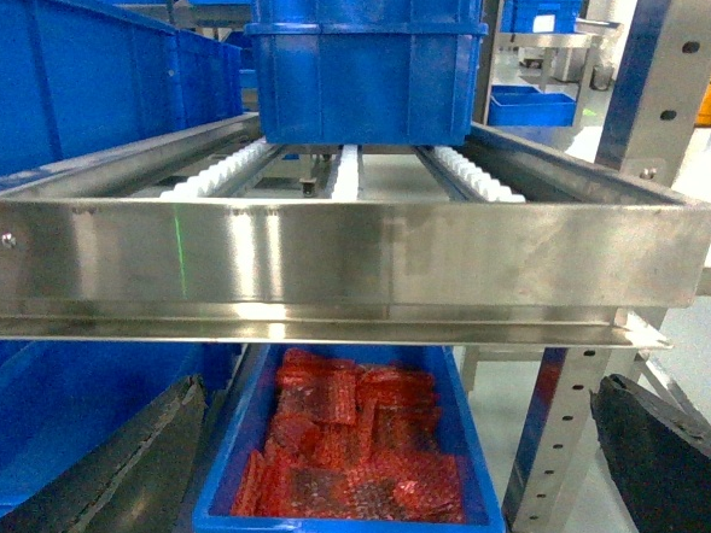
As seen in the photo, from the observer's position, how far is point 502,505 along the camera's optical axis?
2.244 ft

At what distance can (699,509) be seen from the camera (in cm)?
7.3

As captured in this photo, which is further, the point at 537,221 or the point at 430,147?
the point at 430,147

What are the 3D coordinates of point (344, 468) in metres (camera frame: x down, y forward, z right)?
(0.296, 0.698, -0.016)

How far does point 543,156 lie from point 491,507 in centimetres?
39.7

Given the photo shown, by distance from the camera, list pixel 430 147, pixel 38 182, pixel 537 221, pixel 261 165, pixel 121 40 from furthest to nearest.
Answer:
pixel 430 147
pixel 261 165
pixel 121 40
pixel 38 182
pixel 537 221

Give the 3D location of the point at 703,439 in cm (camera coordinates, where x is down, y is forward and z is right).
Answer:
(3.7, 10.1, 7.3)

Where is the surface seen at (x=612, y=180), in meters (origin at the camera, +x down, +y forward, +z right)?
(-0.066, 0.375, 0.198)

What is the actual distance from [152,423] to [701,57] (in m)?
0.44

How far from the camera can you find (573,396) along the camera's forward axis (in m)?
0.53

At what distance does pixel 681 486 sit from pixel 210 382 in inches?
39.24

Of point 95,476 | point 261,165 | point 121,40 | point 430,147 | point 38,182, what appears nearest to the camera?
point 95,476

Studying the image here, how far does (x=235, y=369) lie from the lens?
1048mm

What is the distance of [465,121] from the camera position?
742mm

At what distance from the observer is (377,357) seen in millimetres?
958

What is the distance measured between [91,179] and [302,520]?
1.335 feet

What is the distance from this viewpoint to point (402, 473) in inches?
26.30

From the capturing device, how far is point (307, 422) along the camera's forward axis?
76.5cm

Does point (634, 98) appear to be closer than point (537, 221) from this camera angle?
No

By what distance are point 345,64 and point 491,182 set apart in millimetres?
357

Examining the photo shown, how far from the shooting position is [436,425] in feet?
2.76

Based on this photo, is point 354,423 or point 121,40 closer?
point 121,40

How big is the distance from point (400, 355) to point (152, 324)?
678 mm
